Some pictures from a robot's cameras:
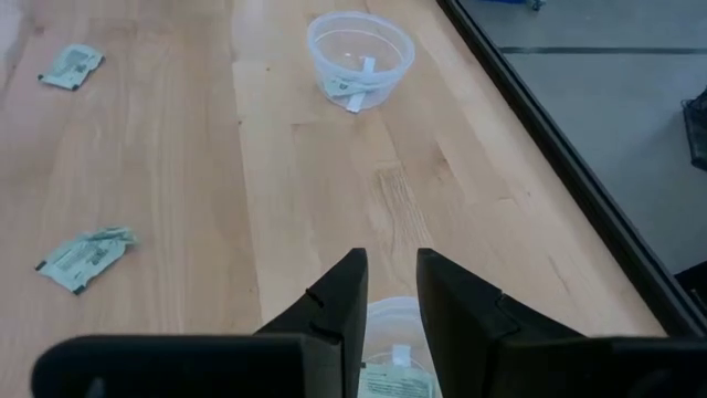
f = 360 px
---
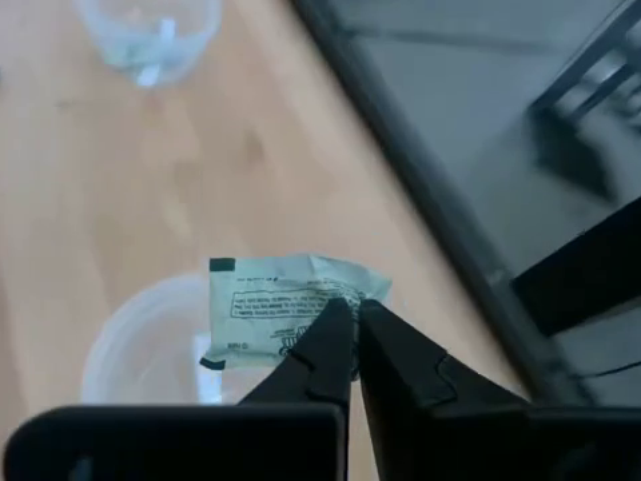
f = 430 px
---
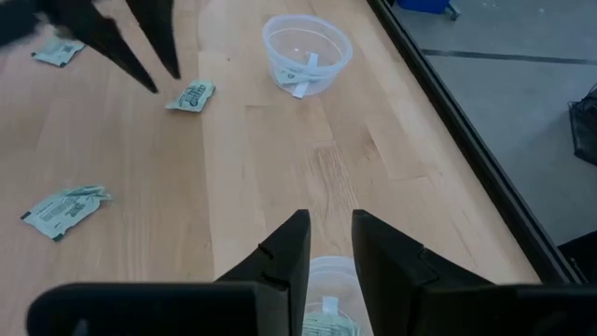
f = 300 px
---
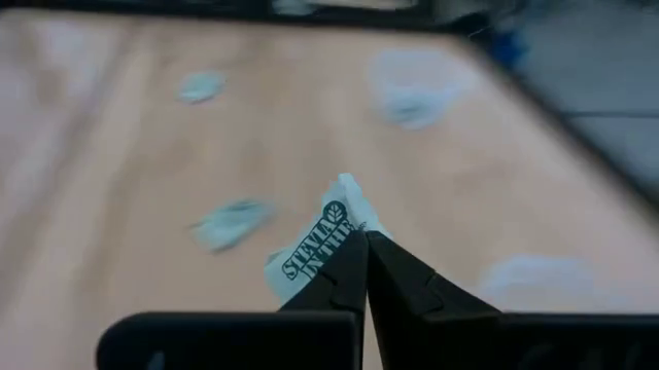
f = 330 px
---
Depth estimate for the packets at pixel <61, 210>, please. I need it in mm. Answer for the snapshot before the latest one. 234
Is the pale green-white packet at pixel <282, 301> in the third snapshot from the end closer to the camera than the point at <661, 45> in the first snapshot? yes
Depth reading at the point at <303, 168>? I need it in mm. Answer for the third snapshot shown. 311
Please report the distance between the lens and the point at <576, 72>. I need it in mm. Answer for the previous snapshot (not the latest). 2326
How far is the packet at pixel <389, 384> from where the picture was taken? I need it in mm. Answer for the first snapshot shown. 218
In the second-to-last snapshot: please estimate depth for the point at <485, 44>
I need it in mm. 2249
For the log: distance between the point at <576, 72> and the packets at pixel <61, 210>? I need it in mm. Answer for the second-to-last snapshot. 3243
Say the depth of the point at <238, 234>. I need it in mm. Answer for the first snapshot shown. 269
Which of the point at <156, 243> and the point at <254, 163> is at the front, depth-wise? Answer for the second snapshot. point at <156, 243>
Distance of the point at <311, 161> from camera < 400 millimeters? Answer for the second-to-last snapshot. yes
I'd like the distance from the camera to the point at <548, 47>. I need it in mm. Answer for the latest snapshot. 2670
